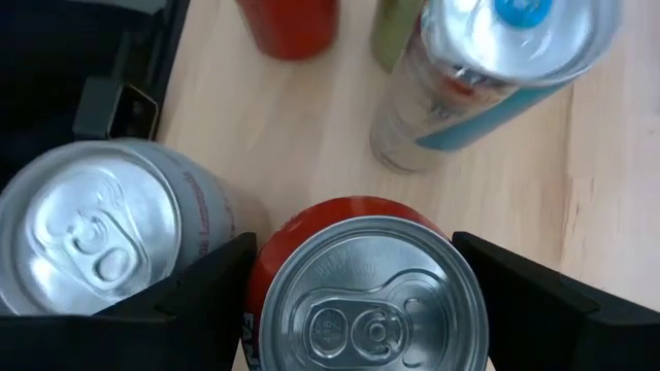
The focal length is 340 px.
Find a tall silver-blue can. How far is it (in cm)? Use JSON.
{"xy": [496, 73], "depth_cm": 9.3}
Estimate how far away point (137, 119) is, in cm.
24.0
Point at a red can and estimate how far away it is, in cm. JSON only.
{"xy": [366, 298], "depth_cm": 7.7}
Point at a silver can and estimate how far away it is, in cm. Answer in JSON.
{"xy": [98, 237], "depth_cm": 9.1}
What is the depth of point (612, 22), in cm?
9.2
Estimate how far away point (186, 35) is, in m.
0.28
